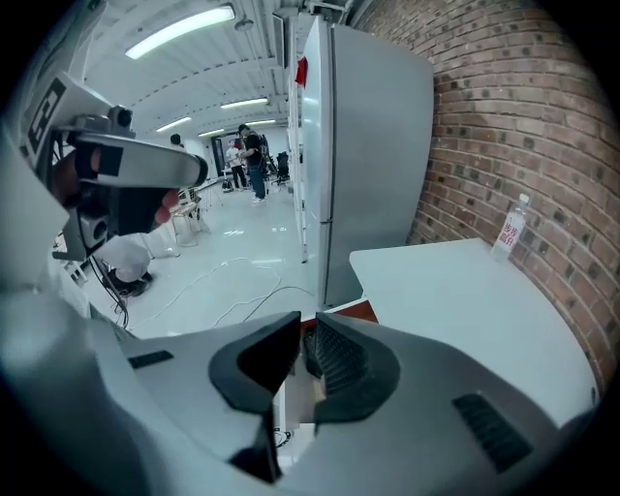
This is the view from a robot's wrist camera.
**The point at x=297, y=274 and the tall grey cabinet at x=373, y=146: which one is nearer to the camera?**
the tall grey cabinet at x=373, y=146

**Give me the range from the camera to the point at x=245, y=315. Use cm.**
roughly 89.8 centimeters

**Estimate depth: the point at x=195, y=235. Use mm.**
roughly 1780 millimeters

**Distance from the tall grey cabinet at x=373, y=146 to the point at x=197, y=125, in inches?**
roughly 225.1 inches

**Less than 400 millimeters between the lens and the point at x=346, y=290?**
no

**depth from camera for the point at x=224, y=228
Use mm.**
roughly 1977 millimeters

